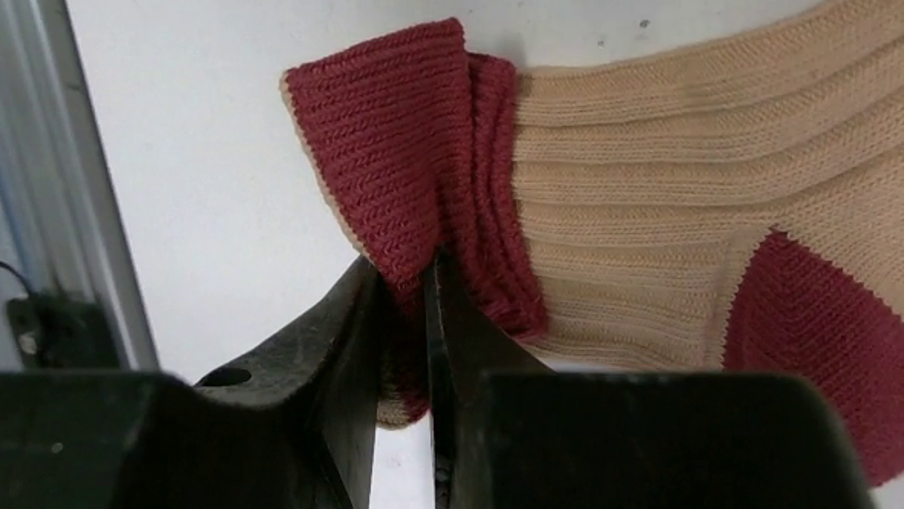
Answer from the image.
Measured at the fingertips, my distance to the tan sock seen at (644, 178) is 60 mm.
The metal rail seen at (32, 54) lies ahead of the gripper tips, along the gripper axis, by 112 mm.
To line the gripper up with the metal rail seen at (32, 54), it needs to move 154 mm to the left.
